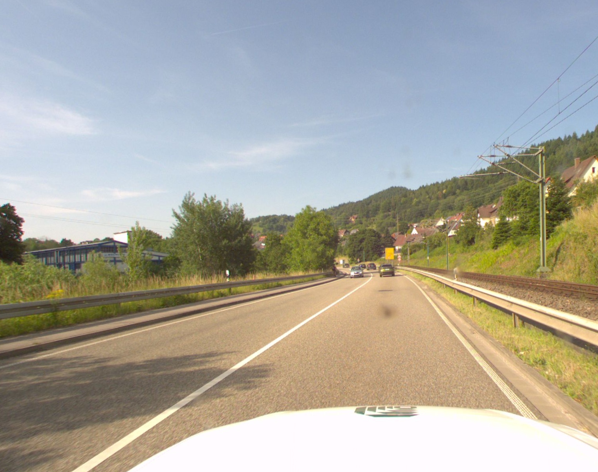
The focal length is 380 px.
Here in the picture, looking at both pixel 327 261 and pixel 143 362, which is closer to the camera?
pixel 143 362

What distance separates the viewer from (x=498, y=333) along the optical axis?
21.4 feet

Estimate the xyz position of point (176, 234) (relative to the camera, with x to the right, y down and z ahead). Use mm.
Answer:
(-15477, 34, 55550)

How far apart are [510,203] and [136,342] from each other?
7010cm

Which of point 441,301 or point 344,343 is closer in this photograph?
point 344,343

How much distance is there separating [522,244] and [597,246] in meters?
21.5

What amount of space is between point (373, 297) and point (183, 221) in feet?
137

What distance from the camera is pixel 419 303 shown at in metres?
13.2

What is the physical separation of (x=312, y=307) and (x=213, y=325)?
4.31m

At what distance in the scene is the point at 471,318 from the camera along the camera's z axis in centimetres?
882

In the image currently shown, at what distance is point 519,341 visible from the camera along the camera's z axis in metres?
5.71

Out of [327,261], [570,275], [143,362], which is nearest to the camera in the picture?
[143,362]

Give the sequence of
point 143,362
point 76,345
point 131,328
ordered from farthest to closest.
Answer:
point 131,328, point 76,345, point 143,362

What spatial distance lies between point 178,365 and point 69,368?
1.58 metres

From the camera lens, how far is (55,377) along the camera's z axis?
588 cm

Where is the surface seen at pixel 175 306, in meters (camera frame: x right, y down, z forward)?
(-4.26, 2.54, 14.89)

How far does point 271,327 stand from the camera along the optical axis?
30.7 feet

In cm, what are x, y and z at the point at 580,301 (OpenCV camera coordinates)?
(620, 141, 726)

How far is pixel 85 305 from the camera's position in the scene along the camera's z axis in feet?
38.8

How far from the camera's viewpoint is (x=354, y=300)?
1528 centimetres

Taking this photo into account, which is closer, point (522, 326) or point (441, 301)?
point (522, 326)

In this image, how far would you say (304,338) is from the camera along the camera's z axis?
305 inches

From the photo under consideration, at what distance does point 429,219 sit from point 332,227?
16.0m
